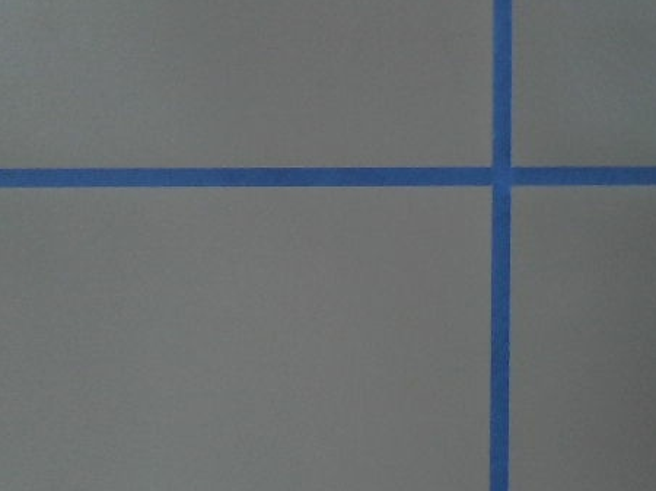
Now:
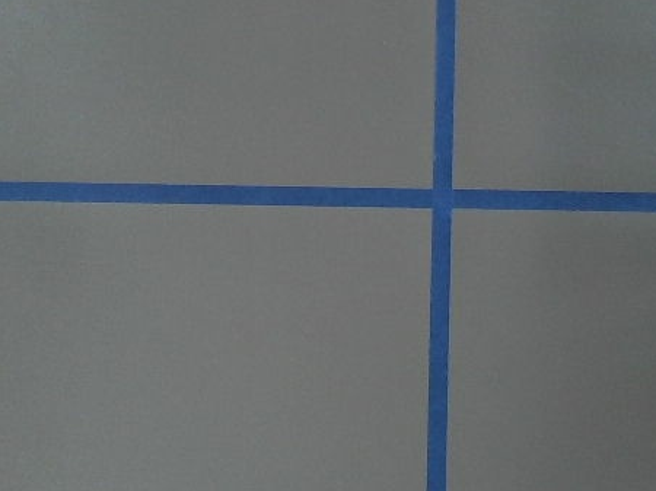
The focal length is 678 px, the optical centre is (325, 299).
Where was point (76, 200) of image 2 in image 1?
[142, 184]
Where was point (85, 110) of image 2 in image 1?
[149, 95]
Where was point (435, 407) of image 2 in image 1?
[498, 380]
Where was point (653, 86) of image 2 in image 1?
out of view
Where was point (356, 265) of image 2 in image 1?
[418, 243]
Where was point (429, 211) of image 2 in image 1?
[489, 189]
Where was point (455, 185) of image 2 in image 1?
[514, 163]
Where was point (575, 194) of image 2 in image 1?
[631, 169]
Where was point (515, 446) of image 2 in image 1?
[577, 417]
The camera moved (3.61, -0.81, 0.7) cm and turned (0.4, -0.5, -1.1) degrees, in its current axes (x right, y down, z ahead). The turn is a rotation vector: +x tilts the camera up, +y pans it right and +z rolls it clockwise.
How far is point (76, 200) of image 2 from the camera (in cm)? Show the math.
In image 1: (142, 184)
Lens distortion: small
Corrected for the turn = (142, 184) rotated by (-0.4, 0.5, 1.1) degrees = (151, 186)
Disparity in x = 151 - 76 = 75 px
Pixels from centre = 151 - 325 = -174 px
Depth = (focal length · move right - pixels from centre · move ahead) / disparity = (678 · 3.61 - (-174) · 0.7) / 75 = (2447.58 - (-121.8)) / 75 = 2569.38 / 75 = 34.3 cm
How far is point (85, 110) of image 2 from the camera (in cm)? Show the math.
In image 1: (149, 95)
Lens distortion: small
Corrected for the turn = (149, 95) rotated by (-0.4, 0.5, 1.1) degrees = (160, 97)
Disparity in x = 160 - 85 = 75 px
Pixels from centre = 160 - 325 = -165 px
Depth = (focal length · move right - pixels from centre · move ahead) / disparity = (678 · 3.61 - (-165) · 0.7) / 75 = (2447.58 - (-115.5)) / 75 = 2563.08 / 75 = 34.2 cm
